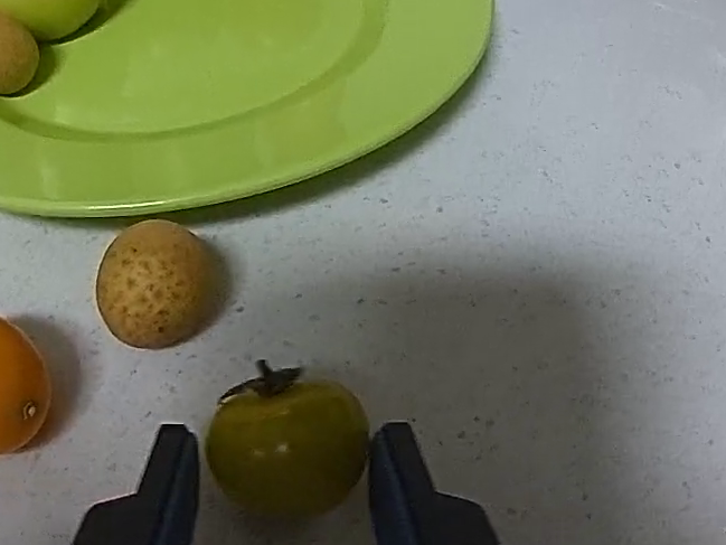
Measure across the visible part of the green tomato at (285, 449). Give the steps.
Physical span ≈ 2.5 cm
Endpoints: (262, 514), (311, 381)
Apparent span = √((311 - 262)² + (514 - 381)²) = 142 px
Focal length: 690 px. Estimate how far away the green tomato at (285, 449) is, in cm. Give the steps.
Depth = focal length · physical span / apparent span = 690 · 2.5 / 142 = 12.1 cm
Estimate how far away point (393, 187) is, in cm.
18.2
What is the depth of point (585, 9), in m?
0.238
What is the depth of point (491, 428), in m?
0.138
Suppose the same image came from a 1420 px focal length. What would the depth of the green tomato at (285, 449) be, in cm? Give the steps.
Depth = focal length · physical span / apparent span = 1420 · 2.5 / 142 = 25.0 cm
